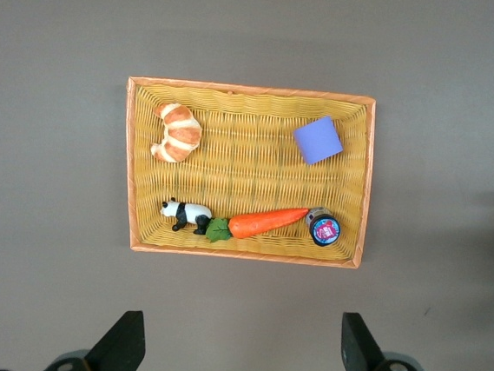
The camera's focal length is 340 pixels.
<question>If the end effector travels 83 cm straight along where it's pointed, does it stop short of the tray at (242,89)?</question>
<answer>no</answer>
<question>I'm aiming for the tray at (242,89): left or right from here?</question>
<answer>left</answer>
